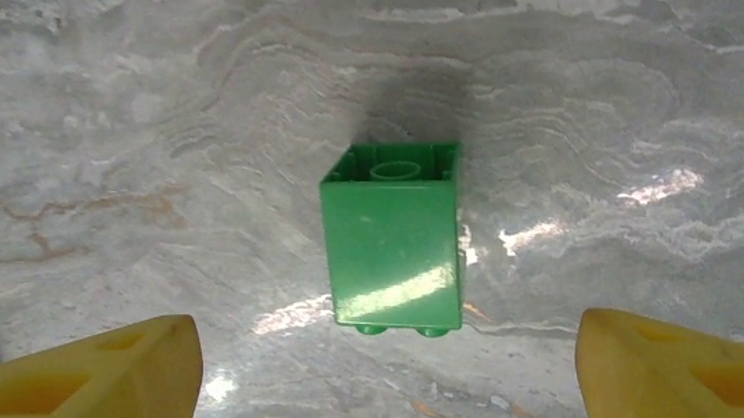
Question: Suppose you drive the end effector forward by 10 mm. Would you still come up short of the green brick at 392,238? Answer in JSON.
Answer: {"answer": true}

